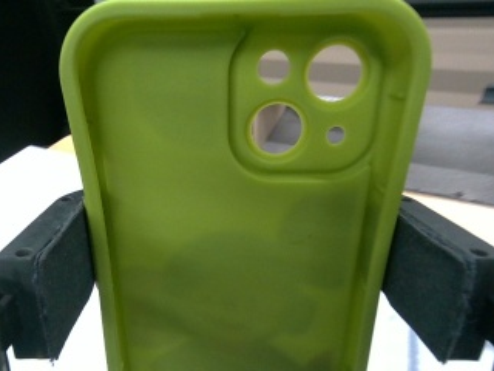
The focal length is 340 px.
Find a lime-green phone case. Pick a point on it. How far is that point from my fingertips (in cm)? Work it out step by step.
Where the fingertips would meet: at (228, 204), depth ~ 11.2 cm
Lime-green phone case: at (241, 232), depth ~ 8.2 cm
Forward = object depth - fingertip depth = 8.2 - 11.2 = -3.0 cm
Right of the fingertips ~ 0.1 cm
Down from the fingertips ~ 0.5 cm
Straight-line distance = sqrt(forward**2 + right**2 + down**2) = sqrt((-3.0)**2 + 0.1**2 + 0.5**2) = 3.0 cm
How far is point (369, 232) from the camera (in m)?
0.080
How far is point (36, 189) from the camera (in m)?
0.472
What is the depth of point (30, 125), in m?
1.446
